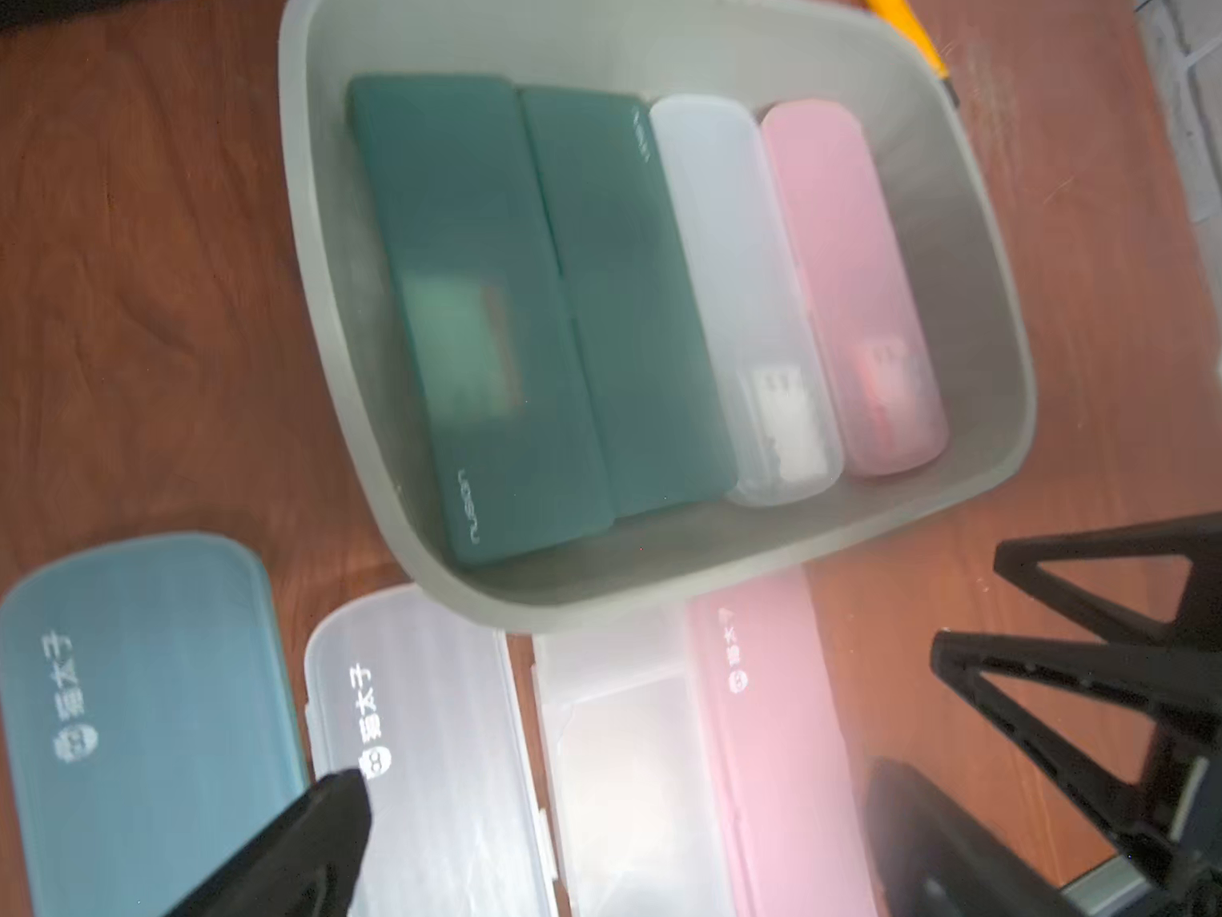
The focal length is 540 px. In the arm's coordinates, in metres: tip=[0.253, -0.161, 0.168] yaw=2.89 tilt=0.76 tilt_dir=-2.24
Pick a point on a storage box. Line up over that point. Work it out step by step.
Storage box: pixel (758, 48)
Going straight down, the gripper lands at: (499, 680)
Error right in the image ~ 0.119 m
Error up in the image ~ 0.306 m
Image right, in the arm's axes = (cos(yaw), sin(yaw)) = (cos(2.89), sin(2.89)) = (-0.969, 0.249)
Image up, in the arm's axes = (-sin(yaw), cos(yaw)) = (-0.249, -0.969)
Move = error right * image right + error up * image up = 0.119 * (-0.969, 0.249) + 0.306 * (-0.249, -0.969) = (-0.192, -0.267) m
Goal = tip + move = (0.253, -0.161) + (-0.192, -0.267) = (0.061, -0.428) m
Length of the move = sqrt((-0.192)**2 + (-0.267)**2) = 0.329 m
Lined up before the move (within 0.02 m)? 0.329 >= 0.02, so no
